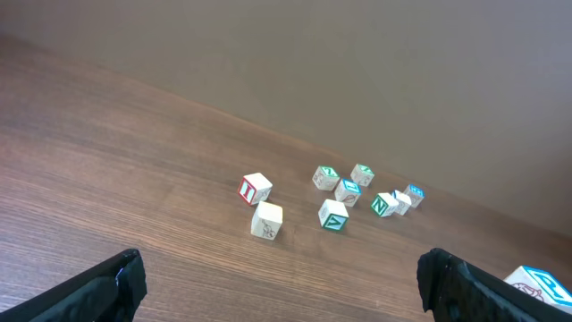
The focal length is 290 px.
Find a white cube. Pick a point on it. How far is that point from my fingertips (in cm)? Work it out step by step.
Where the fingertips would meet: at (283, 264), depth ≈ 9.5 cm
White cube: at (266, 218), depth ≈ 33.5 cm
Forward = object depth − fingertip depth = 33.5 − 9.5 = 24.0 cm
Right of the fingertips ≈ -2.2 cm
Down from the fingertips ≈ 3.2 cm
Distance = √(forward² + right² + down²) = √(24.0² + (-2.2)² + 3.2²) = 24.3 cm
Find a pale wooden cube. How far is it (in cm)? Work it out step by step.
Position in the image: (334, 217)
Edges: (318, 212), (348, 218)
Apparent size = √((348 − 318)² + (218 − 212)²) = 31 px
Physical size ≈ 4.3 cm
Distance = focal length × physical size / apparent size = 290 × 4.3 / 31 = 40.2 cm
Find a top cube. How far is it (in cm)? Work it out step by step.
Position in the image: (362, 174)
Edges: (353, 169), (371, 180)
Apparent size = √((371 − 353)² + (180 − 169)²) = 21 px
Physical size ≈ 4.1 cm
Distance = focal length × physical size / apparent size = 290 × 4.1 / 21 = 56.6 cm
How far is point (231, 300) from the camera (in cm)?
26.6
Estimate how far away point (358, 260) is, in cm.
38.2
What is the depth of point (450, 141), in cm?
64.5
